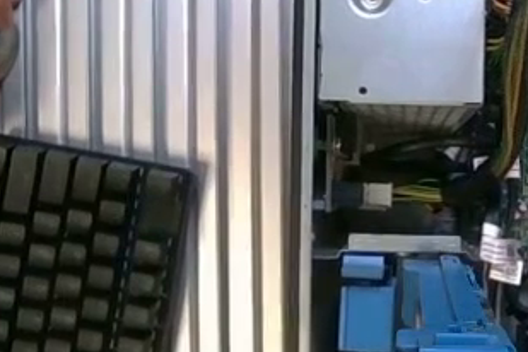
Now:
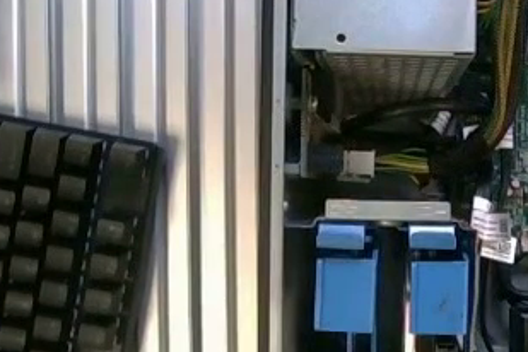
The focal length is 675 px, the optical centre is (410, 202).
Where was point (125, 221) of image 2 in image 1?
[160, 242]
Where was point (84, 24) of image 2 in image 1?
[121, 58]
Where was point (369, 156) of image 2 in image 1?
[387, 188]
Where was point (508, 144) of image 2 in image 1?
[515, 174]
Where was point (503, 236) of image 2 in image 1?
[510, 260]
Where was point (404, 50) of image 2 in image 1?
[419, 101]
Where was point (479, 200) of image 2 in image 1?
[488, 226]
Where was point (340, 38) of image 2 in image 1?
[362, 91]
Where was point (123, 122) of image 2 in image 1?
[158, 149]
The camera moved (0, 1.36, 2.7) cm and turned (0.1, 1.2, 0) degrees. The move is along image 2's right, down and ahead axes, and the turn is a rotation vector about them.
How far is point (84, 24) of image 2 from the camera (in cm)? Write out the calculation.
In image 1: (121, 58)
Lens distortion: small
With the camera's turn undone = (121, 58) rotated by (-0.1, -1.2, 0) degrees = (104, 58)
Shift in y = 58 - 24 = 34 px
Pixels from centre = 58 - 202 = -144 px
Depth = (focal length * move down - pixels from centre * move ahead) / shift = (675 * 1.36 - (-144) * 2.7) / 34 = (918 - (-388.8)) / 34 = 1306.8 / 34 = 38.4 cm
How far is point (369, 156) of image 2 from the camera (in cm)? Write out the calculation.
In image 1: (387, 188)
Lens distortion: small
With the camera's turn undone = (387, 188) rotated by (-0.1, -1.2, 0) degrees = (373, 189)
Shift in y = 189 - 156 = 33 px
Pixels from centre = 189 - 202 = -13 px
Depth = (focal length * move down - pixels from centre * move ahead) / shift = (675 * 1.36 - (-13) * 2.7) / 33 = (918 - (-35.1)) / 33 = 953.1 / 33 = 28.9 cm
